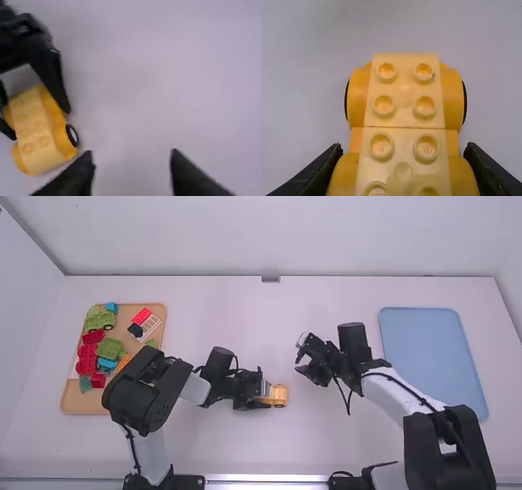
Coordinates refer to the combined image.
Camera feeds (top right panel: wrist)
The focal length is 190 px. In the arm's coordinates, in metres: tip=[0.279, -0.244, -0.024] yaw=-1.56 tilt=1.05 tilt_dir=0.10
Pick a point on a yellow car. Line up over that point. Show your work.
Yellow car: at (405, 92)
Where the gripper would land: (399, 155)
Error right in the picture ~ 0.006 m
Error up in the picture ~ 0.019 m
Picture right, in the arm's axes = (cos(yaw), sin(yaw)) = (cos(-1.56), sin(-1.56)) = (0.011, -1.000)
Picture up, in the arm's axes = (-sin(yaw), cos(yaw)) = (1.000, 0.011)
Move = error right * picture right + error up * picture up = 0.006 * (0.011, -1.000) + 0.019 * (1.000, 0.011) = (0.019, -0.006) m
Goal = tip + move = (0.279, -0.244) + (0.019, -0.006) = (0.298, -0.250) m
Length of the move = sqrt(0.019**2 + (-0.006)**2) = 0.01992 m
Lined up before moving (within 0.02 m)? 0.01992 < 0.02, so yes
